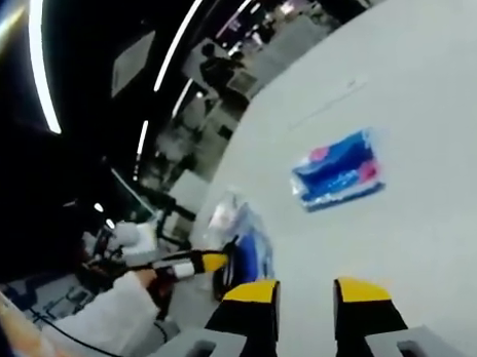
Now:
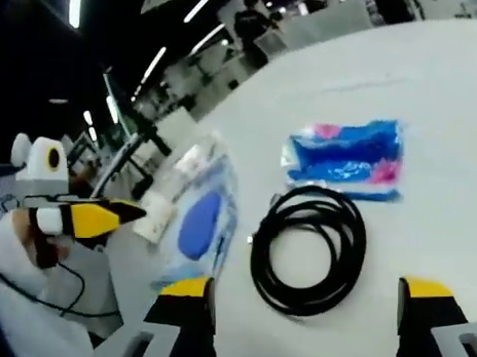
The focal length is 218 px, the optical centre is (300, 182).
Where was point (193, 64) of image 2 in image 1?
[178, 125]
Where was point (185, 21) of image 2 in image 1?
[155, 89]
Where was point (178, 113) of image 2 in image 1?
[184, 176]
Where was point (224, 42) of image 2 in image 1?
[199, 95]
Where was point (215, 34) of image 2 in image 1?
[187, 91]
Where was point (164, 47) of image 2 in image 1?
[146, 120]
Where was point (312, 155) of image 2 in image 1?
[313, 178]
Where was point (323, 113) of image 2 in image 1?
[310, 138]
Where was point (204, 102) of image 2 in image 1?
[203, 158]
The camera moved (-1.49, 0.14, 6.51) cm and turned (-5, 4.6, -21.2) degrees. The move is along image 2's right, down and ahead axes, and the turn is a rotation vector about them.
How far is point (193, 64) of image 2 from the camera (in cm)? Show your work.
In image 1: (178, 125)
Lens distortion: too large to triangulate
Depth ~ 369.9 cm
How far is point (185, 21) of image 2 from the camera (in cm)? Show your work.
In image 1: (155, 89)
Lens distortion: too large to triangulate
Depth ~ 310.7 cm
